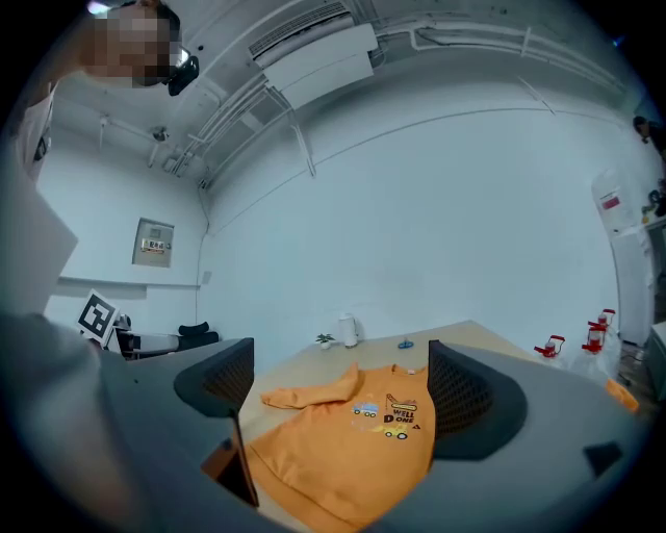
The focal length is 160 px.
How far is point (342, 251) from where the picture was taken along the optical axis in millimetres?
1009

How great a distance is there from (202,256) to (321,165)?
1839 mm

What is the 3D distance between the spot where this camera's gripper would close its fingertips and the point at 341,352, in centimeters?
77.1

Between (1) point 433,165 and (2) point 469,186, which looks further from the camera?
(1) point 433,165

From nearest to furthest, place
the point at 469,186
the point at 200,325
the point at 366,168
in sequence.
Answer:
the point at 469,186
the point at 366,168
the point at 200,325

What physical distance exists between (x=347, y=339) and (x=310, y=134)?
1788 millimetres

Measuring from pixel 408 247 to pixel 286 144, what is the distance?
1609mm

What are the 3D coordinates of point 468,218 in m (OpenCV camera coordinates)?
(0.769, -0.277, 0.717)

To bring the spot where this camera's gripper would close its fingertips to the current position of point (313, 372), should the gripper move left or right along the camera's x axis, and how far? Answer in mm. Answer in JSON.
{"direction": "left", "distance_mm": 76}

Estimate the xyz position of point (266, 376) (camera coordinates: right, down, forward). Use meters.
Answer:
(-0.292, 0.479, 0.576)

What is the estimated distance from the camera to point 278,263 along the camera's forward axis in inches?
48.14

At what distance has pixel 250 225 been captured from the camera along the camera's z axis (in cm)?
144.0

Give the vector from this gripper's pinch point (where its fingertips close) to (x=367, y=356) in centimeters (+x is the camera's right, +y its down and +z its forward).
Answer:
(15.7, 34.7, 53.1)

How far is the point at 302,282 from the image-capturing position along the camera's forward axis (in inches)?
43.66

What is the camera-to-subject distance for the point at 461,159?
0.740 m

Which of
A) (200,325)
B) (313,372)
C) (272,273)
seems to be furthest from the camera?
(200,325)

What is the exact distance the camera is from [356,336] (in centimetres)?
83.2

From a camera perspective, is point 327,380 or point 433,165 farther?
point 433,165

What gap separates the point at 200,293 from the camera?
5.244 ft

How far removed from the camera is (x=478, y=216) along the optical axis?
0.693m

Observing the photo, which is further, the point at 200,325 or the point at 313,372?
the point at 200,325

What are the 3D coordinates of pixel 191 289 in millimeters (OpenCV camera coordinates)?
(-1727, 284, 1526)

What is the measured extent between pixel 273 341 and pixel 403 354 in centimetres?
101.9

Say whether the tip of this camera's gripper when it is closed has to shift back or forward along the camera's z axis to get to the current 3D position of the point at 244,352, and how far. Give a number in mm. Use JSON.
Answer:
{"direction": "back", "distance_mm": 37}

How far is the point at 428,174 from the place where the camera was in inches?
32.62

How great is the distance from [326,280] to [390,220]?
0.559 metres

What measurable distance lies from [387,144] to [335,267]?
98.5 cm
